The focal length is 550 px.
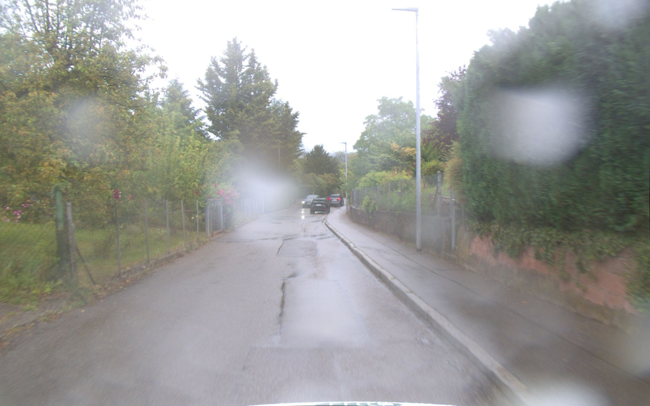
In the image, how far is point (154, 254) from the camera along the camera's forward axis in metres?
12.7

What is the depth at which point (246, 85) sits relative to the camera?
58.6m

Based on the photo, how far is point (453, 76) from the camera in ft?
32.7

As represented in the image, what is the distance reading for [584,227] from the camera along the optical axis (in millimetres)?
6603

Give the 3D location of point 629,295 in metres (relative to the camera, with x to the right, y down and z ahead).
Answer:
(3.06, 0.93, 5.60)

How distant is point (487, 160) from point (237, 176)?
99.6 feet

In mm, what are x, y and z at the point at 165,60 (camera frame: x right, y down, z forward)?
(-3072, -2479, 10194)

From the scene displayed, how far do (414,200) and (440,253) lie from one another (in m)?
3.24

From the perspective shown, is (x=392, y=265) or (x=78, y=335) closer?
(x=78, y=335)

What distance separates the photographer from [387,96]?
67.5 metres

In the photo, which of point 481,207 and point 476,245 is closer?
point 481,207

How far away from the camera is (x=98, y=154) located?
30.6 feet

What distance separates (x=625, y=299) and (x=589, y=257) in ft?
2.13

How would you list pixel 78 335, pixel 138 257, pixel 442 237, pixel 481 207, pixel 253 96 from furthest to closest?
pixel 253 96 > pixel 442 237 > pixel 138 257 > pixel 481 207 > pixel 78 335

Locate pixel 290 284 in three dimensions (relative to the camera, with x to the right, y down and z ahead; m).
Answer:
(-0.72, 1.47, 9.93)

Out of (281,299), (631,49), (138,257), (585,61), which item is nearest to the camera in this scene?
(631,49)

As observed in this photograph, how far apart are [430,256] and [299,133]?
55.6m

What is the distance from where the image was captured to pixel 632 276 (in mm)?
5458

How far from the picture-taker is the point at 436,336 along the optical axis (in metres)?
6.11

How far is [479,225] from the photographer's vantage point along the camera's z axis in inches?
398

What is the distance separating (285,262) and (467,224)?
15.1ft

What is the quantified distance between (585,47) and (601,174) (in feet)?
4.26

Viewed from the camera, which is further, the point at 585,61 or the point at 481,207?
the point at 481,207
